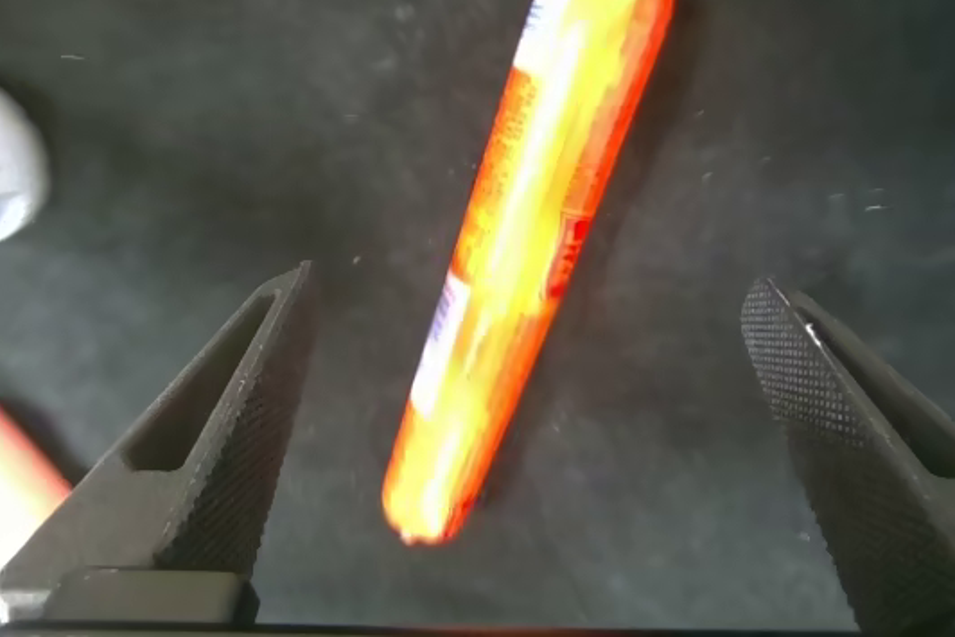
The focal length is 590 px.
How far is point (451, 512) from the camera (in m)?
0.17
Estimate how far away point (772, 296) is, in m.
0.12
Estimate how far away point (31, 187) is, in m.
0.16
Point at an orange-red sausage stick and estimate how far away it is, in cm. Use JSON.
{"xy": [593, 33], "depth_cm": 11.3}
